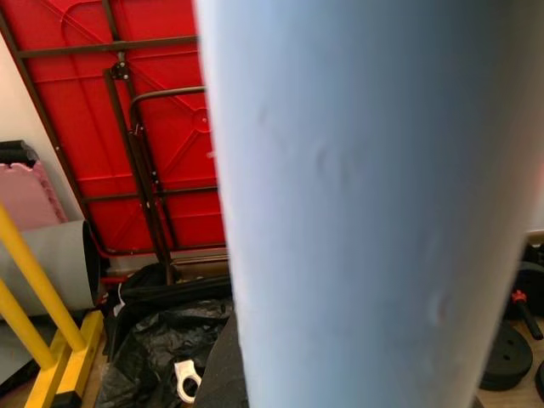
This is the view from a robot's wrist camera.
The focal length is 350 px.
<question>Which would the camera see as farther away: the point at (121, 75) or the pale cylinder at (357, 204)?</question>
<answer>The point at (121, 75).</answer>
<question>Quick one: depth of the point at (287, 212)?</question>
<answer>8.7 cm.</answer>
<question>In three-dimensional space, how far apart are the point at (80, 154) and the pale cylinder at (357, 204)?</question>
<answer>95.9 cm.</answer>
